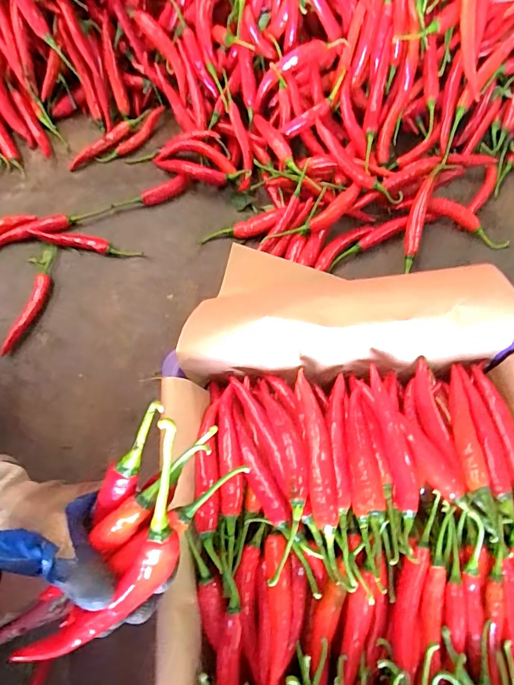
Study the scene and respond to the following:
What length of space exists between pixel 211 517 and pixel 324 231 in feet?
1.251

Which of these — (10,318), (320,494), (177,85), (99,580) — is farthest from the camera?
(177,85)

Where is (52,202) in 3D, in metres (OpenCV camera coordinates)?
(-0.273, -0.180, 0.638)

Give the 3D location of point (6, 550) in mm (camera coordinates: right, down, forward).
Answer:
(-153, 133, 258)

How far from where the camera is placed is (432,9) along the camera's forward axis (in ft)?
1.747

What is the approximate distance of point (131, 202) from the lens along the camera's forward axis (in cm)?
62.2

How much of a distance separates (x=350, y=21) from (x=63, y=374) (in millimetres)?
584

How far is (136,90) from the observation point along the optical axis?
0.675 metres

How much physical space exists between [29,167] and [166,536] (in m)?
0.631

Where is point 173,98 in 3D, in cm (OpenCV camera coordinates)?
(-10.5, -32.1, 63.2)

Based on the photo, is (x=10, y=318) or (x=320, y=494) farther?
(x=10, y=318)

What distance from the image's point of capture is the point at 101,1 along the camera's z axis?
2.125 ft

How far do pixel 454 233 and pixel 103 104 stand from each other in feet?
1.757

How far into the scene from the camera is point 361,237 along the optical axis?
53.9 cm

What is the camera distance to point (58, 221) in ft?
2.029

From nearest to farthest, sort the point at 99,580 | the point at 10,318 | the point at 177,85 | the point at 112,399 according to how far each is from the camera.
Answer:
1. the point at 99,580
2. the point at 112,399
3. the point at 10,318
4. the point at 177,85

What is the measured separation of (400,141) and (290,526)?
0.538 m

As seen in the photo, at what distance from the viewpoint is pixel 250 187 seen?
0.593 metres

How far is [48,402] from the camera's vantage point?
1.735 ft

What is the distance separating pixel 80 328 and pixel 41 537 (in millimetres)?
354

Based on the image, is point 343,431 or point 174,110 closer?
point 343,431

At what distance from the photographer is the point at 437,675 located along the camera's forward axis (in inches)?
9.82
